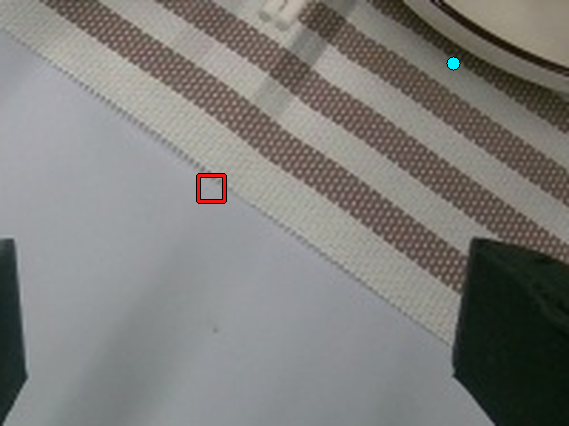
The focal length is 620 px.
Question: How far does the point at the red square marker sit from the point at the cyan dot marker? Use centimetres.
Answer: 9.2 centimetres

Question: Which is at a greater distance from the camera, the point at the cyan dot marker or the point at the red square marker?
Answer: the point at the cyan dot marker

